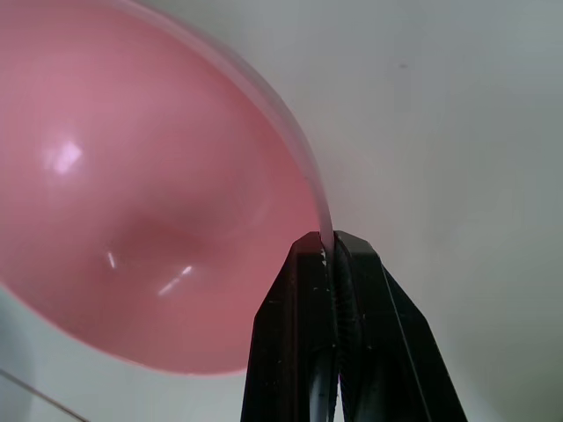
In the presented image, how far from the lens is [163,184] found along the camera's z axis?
13.6cm

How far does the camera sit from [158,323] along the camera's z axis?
140mm

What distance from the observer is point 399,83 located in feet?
0.443

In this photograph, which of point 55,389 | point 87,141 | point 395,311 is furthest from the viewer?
point 55,389

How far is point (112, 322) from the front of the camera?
0.459 ft

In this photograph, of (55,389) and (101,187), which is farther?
(55,389)

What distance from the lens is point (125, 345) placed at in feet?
0.452

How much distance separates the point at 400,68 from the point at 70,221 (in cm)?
14.5

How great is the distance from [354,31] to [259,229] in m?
0.085

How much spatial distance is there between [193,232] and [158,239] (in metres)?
0.015

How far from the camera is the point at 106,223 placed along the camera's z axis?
0.142 metres

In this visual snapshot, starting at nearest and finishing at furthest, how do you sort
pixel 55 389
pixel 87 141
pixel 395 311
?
pixel 395 311 < pixel 87 141 < pixel 55 389

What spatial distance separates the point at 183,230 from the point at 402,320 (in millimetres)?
101

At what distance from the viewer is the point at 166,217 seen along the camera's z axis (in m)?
0.142

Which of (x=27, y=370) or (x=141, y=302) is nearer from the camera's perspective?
(x=141, y=302)

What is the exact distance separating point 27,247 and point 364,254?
0.431ft

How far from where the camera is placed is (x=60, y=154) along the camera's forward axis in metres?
0.132

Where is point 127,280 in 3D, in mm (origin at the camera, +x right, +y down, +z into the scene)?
(-64, 28, 144)

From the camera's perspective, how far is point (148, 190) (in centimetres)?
13.8

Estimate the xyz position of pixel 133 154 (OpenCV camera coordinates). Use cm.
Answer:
(-5.6, -2.2, 13.2)

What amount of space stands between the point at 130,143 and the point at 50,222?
4.8 centimetres

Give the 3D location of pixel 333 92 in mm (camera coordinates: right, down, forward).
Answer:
(21, -47, 137)

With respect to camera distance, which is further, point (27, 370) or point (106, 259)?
point (27, 370)
